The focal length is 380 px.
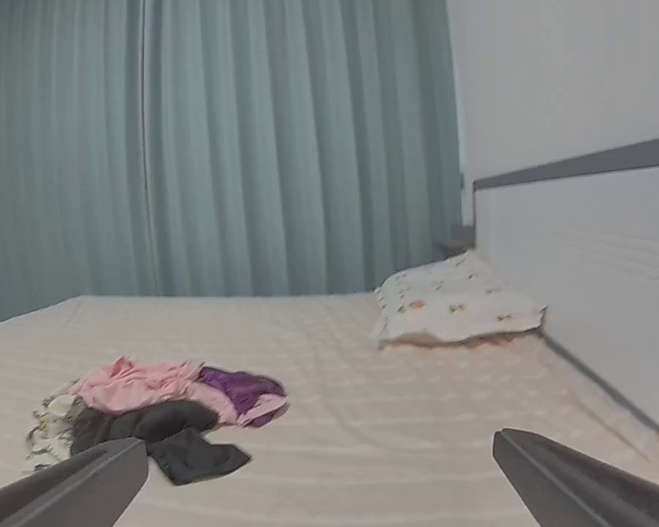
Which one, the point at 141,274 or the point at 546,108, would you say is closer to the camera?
the point at 546,108

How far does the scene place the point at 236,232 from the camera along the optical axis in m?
1.992

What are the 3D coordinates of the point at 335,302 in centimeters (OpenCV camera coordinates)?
(2.5, 15.2, 149.5)

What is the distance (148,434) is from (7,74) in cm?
293.6

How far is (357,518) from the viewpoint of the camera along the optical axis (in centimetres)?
41.9

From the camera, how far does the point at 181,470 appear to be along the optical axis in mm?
503

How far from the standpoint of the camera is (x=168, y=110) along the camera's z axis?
6.312 ft

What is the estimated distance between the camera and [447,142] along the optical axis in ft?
5.953

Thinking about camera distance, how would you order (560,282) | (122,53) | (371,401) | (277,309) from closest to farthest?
(371,401)
(560,282)
(277,309)
(122,53)

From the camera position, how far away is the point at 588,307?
69.4cm

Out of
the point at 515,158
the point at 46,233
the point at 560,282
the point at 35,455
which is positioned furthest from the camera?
the point at 46,233

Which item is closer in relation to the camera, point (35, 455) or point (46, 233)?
point (35, 455)

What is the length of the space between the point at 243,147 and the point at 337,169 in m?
0.515

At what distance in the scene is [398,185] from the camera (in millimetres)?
1885

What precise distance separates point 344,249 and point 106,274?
4.811 feet

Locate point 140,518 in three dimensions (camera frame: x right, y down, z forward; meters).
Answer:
(-0.241, 0.333, 0.404)

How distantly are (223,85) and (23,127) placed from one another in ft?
4.992

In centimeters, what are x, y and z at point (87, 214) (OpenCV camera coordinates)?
(-148.7, -29.5, 206.9)

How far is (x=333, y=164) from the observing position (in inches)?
74.53

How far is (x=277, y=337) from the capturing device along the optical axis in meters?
1.105

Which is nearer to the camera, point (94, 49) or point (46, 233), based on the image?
point (94, 49)

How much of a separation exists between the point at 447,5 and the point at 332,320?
1.678 metres

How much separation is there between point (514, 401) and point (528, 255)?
496mm
